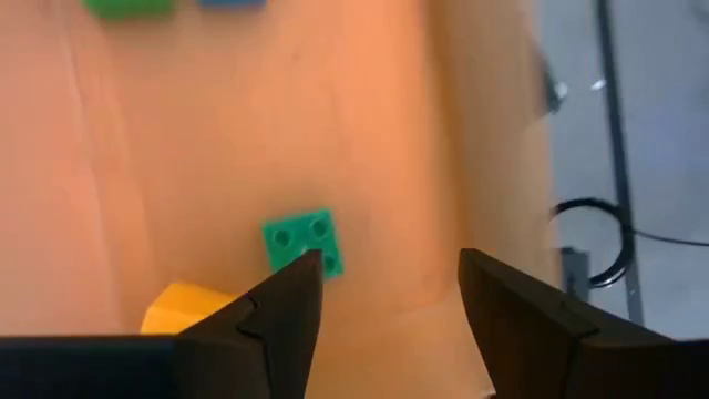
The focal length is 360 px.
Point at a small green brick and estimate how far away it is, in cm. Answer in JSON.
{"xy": [299, 233], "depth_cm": 15.3}
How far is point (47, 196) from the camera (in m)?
0.148
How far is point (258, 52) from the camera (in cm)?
16.6
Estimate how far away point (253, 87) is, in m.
0.166
